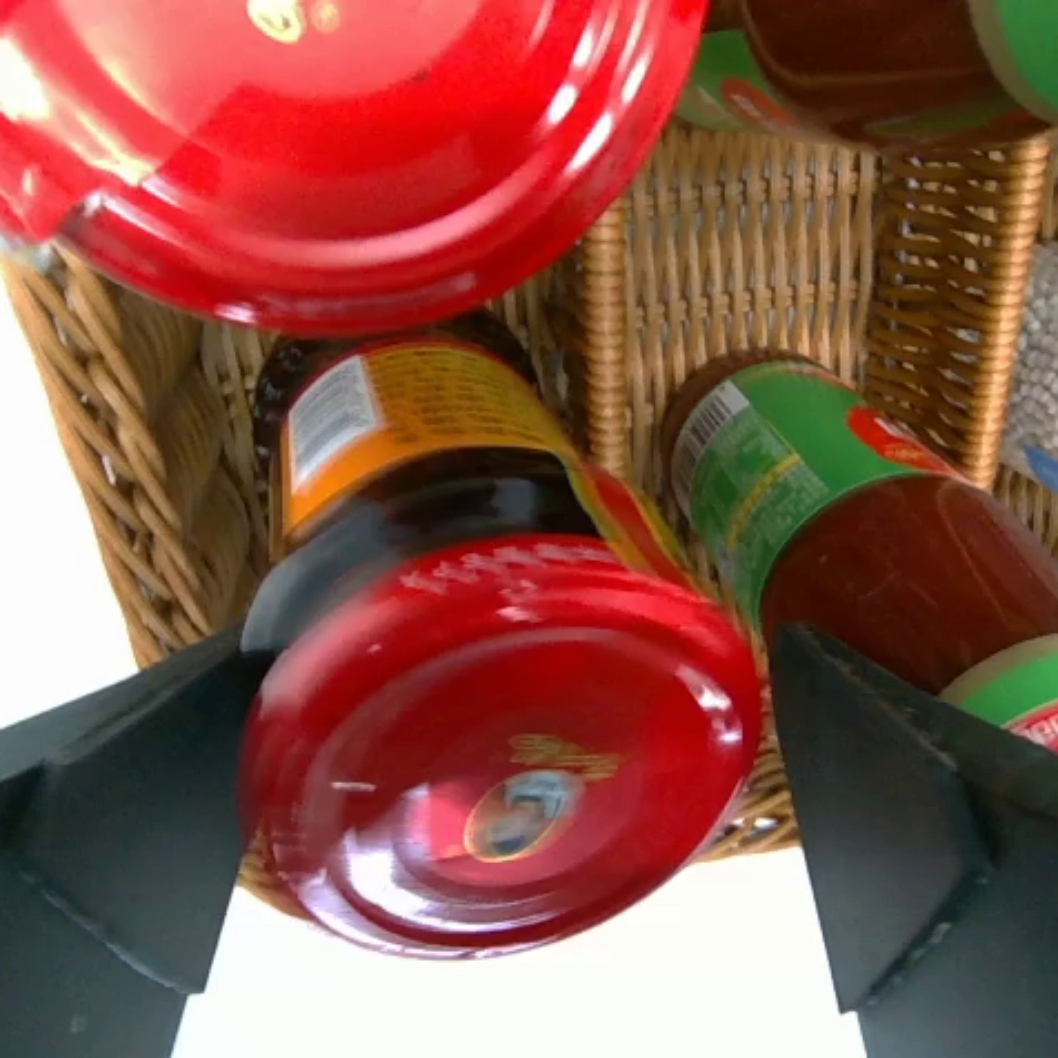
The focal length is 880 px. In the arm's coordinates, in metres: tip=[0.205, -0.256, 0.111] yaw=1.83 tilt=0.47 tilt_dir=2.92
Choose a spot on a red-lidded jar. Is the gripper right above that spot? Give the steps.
Red-lidded jar: at (507, 723)
Going straight down, the gripper lands at: (525, 640)
Gap right in the picture ≈ -0.011 m
Gap up in the picture ≈ 0.018 m (measured parallel to the ground, though from here the point appears below the landing spot)
Picture right, in the arm's axes = (cos(yaw), sin(yaw)) = (cos(1.83), sin(1.83)) = (-0.256, 0.967)
Picture up, in the arm's axes = (-sin(yaw), cos(yaw)) = (-0.967, -0.256)
Move = gap right × picture right + gap up × picture up = -0.011 × (-0.256, 0.967) + 0.018 × (-0.967, -0.256) = (-0.015, -0.015) m
Target = tip + move = (0.205, -0.256) + (-0.015, -0.015) = (0.190, -0.271) m
Length of the move = √((-0.015)² + (-0.015)²) = 0.021 m
Lined up (within 0.02 m)? 0.021 ≥ 0.02, so no
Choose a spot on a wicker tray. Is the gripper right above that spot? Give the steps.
Wicker tray: at (881, 267)
Going straight down, the gripper lands at: (525, 640)
Gap right in the picture ≈ 0.112 m
Gap up in the picture ≈ 0.043 m
Picture right, in the arm's axes = (cos(yaw), sin(yaw)) = (cos(1.83), sin(1.83)) = (-0.256, 0.967)
Picture up, in the arm's axes = (-sin(yaw), cos(yaw)) = (-0.967, -0.256)
Move = gap right × picture right + gap up × picture up = 0.112 × (-0.256, 0.967) + 0.043 × (-0.967, -0.256) = (-0.070, 0.097) m
Target = tip + move = (0.205, -0.256) + (-0.070, 0.097) = (0.135, -0.159) m
Length of the move = √((-0.070)² + 0.097²) = 0.120 m
Lined up (within 0.02 m)? 0.120 ≥ 0.02, so no
